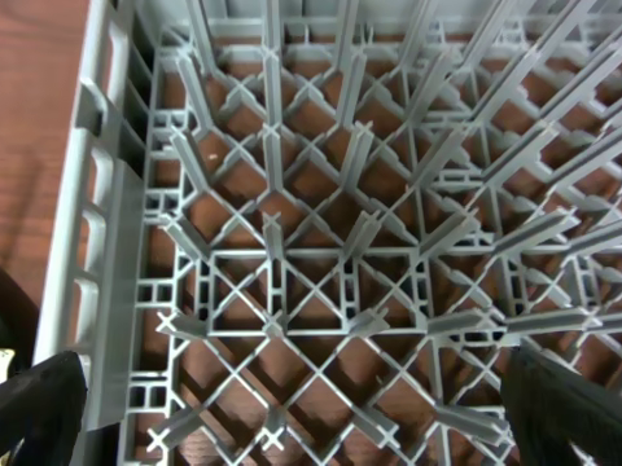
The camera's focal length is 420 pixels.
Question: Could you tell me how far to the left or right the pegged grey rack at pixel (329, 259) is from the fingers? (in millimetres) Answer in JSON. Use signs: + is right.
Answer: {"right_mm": 29}

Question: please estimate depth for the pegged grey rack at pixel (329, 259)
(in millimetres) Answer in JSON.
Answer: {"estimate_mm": 299}

